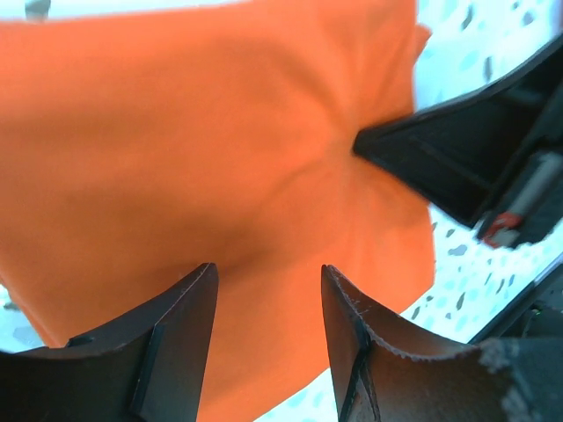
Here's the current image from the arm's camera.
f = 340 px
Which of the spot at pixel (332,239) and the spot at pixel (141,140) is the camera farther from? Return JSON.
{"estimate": "spot at pixel (332,239)"}
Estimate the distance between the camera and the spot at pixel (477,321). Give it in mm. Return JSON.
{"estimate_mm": 363}
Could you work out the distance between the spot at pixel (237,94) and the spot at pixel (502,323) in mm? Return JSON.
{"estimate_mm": 400}
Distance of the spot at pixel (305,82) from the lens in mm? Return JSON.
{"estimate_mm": 157}
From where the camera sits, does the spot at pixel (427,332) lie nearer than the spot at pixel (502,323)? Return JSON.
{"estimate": true}
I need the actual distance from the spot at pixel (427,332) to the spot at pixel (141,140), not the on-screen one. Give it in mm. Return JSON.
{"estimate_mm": 115}
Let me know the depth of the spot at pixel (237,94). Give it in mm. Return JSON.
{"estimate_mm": 142}
